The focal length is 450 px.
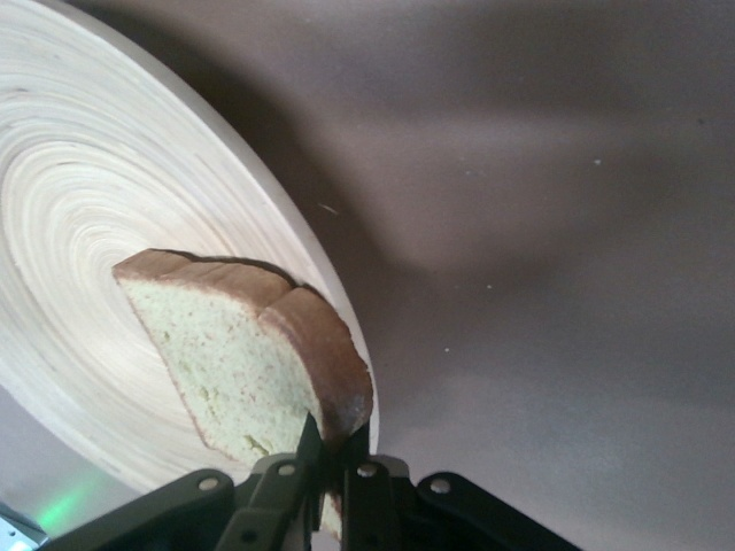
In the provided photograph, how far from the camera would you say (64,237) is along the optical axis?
23.2cm

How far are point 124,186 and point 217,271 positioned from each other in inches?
2.82

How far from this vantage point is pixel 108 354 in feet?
0.908

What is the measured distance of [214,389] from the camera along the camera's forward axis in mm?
190

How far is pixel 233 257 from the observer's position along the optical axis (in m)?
0.179

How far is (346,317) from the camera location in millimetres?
144

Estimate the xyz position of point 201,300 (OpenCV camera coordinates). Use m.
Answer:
(-0.061, 0.008, 0.161)

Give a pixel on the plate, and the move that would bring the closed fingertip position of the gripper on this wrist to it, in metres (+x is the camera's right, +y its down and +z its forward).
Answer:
(82, 230), offset (-0.136, -0.084, 0.061)

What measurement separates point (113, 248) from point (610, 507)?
27.4 cm

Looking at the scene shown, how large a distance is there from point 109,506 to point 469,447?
18.13 inches

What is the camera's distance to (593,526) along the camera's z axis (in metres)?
0.218

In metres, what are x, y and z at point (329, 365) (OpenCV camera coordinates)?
(-0.013, 0.027, 0.136)

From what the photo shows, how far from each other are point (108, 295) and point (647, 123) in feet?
0.854

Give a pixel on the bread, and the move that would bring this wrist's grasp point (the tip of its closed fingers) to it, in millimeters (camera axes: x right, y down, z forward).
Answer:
(237, 362), offset (-39, -28, 2)

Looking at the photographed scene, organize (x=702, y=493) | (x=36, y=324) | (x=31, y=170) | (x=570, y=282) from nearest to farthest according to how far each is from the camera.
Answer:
(x=570, y=282)
(x=702, y=493)
(x=31, y=170)
(x=36, y=324)

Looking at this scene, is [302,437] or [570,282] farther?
[570,282]

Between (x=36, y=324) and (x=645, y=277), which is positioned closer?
(x=645, y=277)

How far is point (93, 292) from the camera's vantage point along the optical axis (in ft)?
0.818

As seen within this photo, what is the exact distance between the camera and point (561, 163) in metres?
0.140
